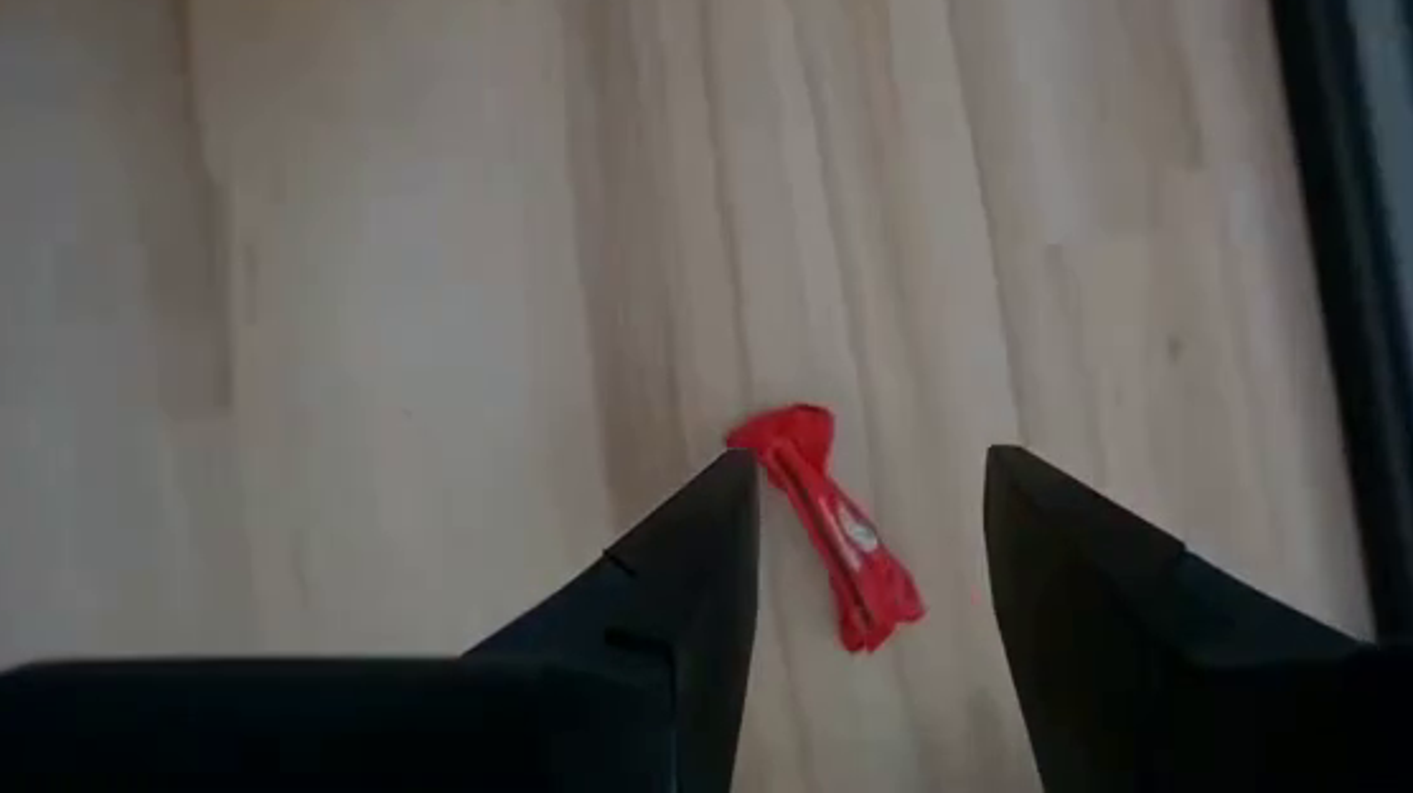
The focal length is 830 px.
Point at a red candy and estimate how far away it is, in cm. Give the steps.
Position in the image: (827, 524)
Edges: (768, 410), (896, 630)
Apparent size = √((896 − 768)² + (630 − 410)²) = 255 px
Real size ≈ 8.2 cm
Depth = focal length × real size / apparent size = 830 × 8.2 / 255 = 26.7 cm
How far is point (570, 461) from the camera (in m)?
0.270
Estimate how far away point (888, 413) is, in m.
0.289
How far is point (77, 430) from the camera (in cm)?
24.8
